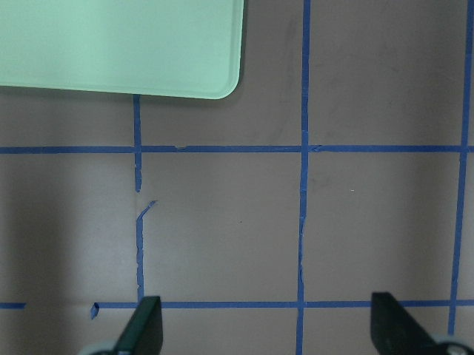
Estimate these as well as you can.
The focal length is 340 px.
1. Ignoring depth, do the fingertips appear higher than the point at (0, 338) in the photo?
Yes.
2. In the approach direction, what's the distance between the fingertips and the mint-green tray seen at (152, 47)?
Roughly 13.2 inches ahead of the tips.
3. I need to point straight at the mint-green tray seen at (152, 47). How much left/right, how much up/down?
Move 5.3 inches left and 8.1 inches up.
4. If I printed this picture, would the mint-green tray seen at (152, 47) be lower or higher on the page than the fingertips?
The mint-green tray seen at (152, 47) is higher in the picture.
